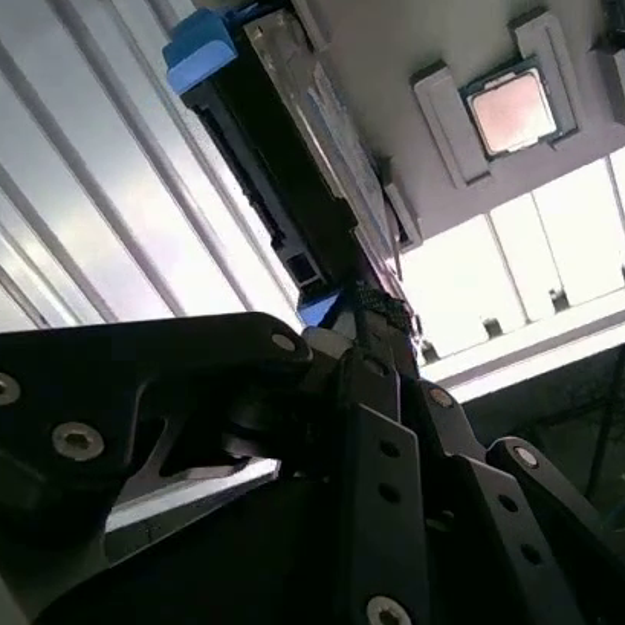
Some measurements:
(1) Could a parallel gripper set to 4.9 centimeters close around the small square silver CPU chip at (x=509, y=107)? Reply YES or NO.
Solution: YES
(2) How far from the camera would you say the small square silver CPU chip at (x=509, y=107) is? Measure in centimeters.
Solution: 27.3 centimeters
